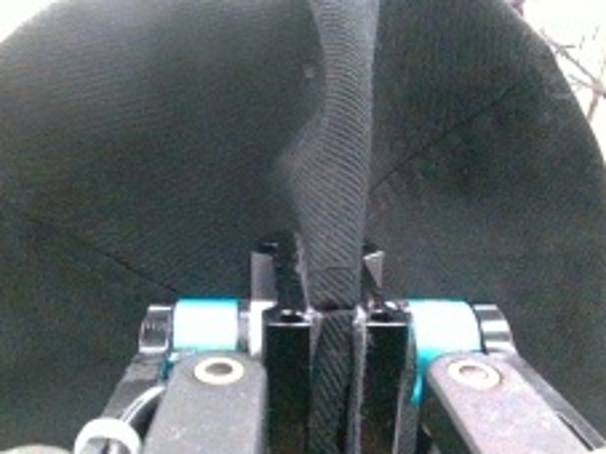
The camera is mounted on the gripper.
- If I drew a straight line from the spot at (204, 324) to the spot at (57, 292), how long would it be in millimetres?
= 73
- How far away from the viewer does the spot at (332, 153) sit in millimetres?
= 106
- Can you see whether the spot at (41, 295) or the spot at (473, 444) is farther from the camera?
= spot at (41, 295)
